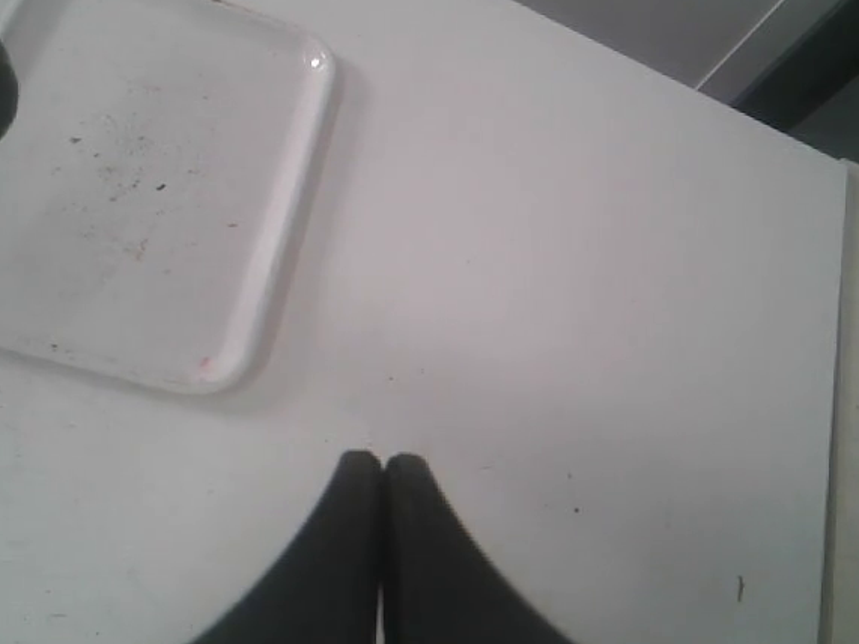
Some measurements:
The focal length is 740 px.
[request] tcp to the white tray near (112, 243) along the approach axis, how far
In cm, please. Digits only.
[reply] 30.8
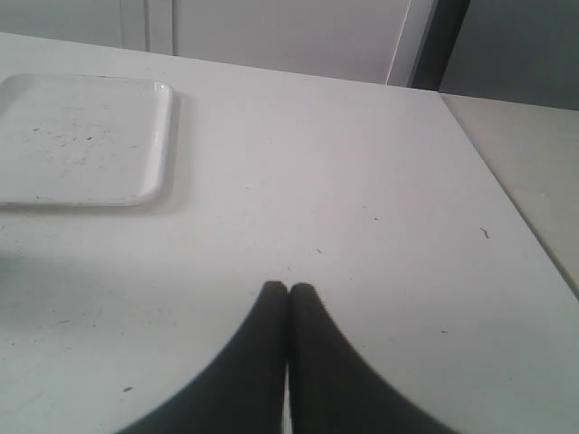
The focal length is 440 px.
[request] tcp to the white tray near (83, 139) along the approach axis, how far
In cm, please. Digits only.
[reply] 36.6
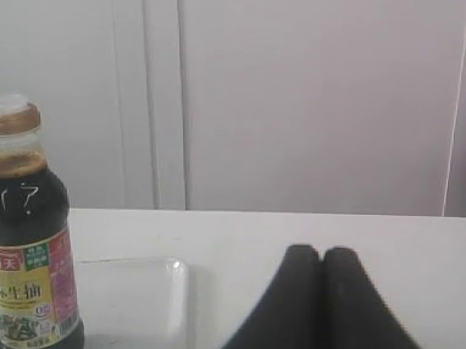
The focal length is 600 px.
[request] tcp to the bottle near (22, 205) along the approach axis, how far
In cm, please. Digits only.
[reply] 31.0
